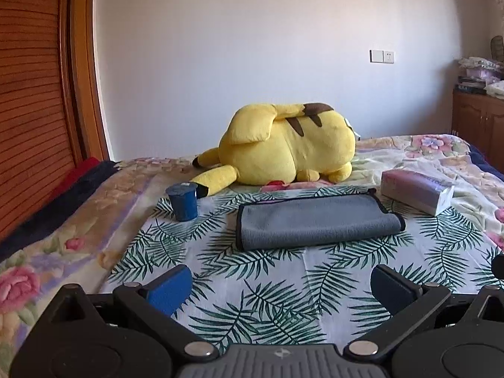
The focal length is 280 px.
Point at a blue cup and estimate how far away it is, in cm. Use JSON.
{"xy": [183, 201], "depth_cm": 52.2}
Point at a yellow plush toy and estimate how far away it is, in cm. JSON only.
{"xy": [291, 145], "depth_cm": 72.7}
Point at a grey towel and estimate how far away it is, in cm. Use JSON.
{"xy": [314, 220], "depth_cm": 49.2}
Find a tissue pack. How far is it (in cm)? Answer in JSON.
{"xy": [417, 190], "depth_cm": 52.7}
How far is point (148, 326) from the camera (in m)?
0.07
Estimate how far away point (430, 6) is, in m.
1.34
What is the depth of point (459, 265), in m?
0.36
